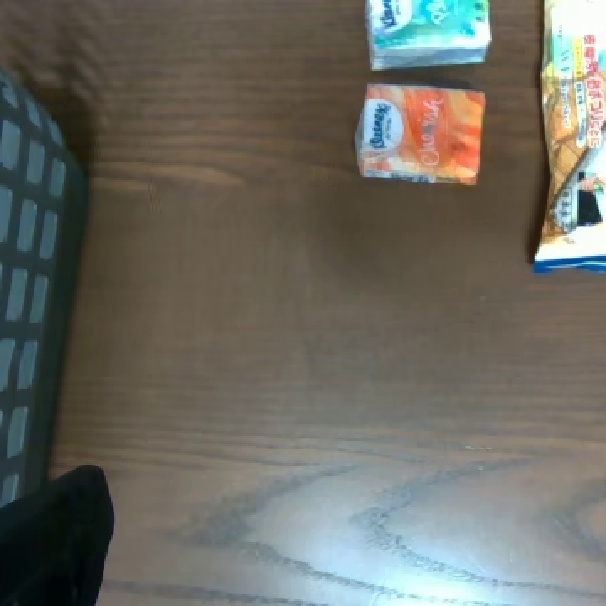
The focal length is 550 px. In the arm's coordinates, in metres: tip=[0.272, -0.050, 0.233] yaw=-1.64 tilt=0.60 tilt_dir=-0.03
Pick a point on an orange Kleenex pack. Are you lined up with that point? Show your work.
Orange Kleenex pack: at (421, 120)
Where the gripper would land if lowered vertically: (377, 415)
Error right in the image ≈ 0.026 m
Error up in the image ≈ 0.175 m
Image right, in the arm's axes = (cos(yaw), sin(yaw)) = (cos(-1.64), sin(-1.64)) = (-0.069, -0.998)
Image up, in the arm's axes = (-sin(yaw), cos(yaw)) = (0.998, -0.069)
Move = error right × image right + error up × image up = 0.026 × (-0.069, -0.998) + 0.175 × (0.998, -0.069) = (0.173, -0.038) m
Goal = tip + move = (0.272, -0.050) + (0.173, -0.038) = (0.445, -0.088) m
Distance to move = √(0.173² + (-0.038)²) = 0.177 m
Lined up (within 0.02 m)? 0.177 ≥ 0.02, so no
